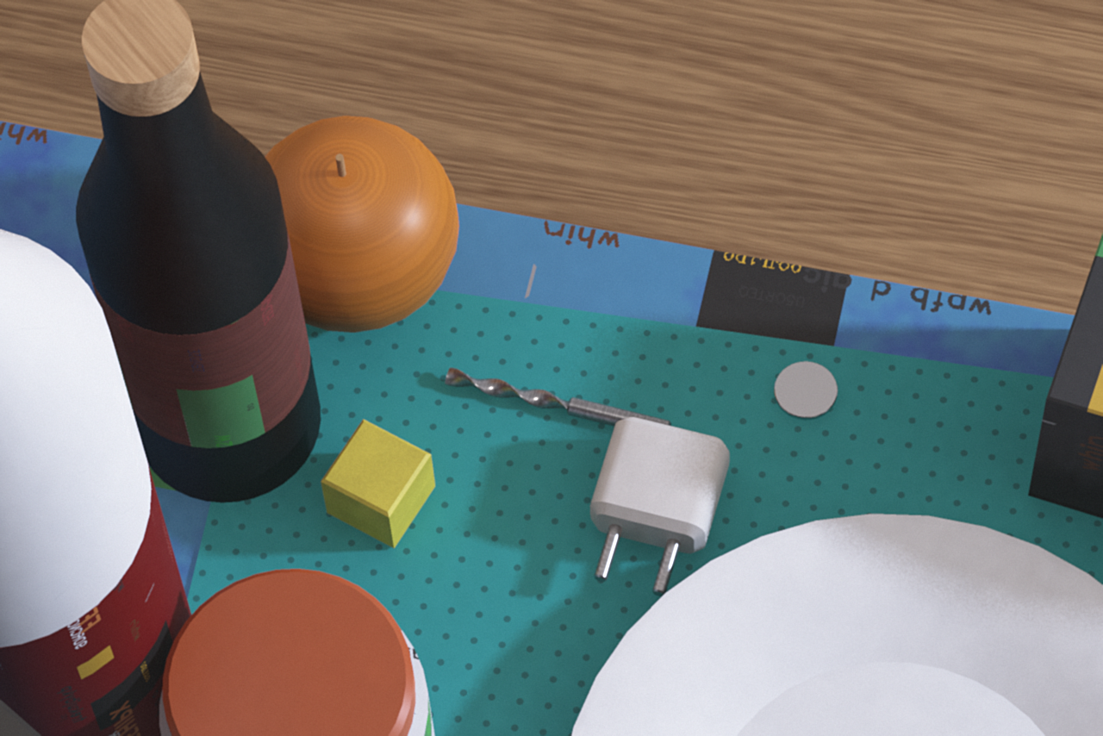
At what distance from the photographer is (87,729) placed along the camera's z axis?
1.082m

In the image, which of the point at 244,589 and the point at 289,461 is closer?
the point at 244,589

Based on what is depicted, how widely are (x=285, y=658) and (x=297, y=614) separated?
14mm

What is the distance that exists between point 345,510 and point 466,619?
5.2cm

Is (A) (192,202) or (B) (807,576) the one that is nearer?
(A) (192,202)

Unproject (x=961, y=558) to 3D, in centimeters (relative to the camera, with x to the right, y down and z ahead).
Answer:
(12.8, 5.9, 117.5)

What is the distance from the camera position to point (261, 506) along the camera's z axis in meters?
1.208

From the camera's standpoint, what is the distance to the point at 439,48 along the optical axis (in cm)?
236.7

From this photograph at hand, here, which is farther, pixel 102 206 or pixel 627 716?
pixel 627 716

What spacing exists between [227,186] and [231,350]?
0.069m

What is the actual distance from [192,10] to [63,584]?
4.648 feet

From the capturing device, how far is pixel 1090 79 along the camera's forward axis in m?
2.342

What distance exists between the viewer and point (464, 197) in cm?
231.7

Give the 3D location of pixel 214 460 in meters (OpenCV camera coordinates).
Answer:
(-0.106, 0.029, 1.182)

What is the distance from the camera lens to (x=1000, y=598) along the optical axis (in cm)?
117.1

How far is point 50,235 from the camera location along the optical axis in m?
1.258

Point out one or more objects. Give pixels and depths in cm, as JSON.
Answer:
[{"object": "bottle", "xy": [192, 266], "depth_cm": 108.0}, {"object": "coin", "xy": [806, 390], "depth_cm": 121.9}]

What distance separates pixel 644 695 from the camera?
115.8cm
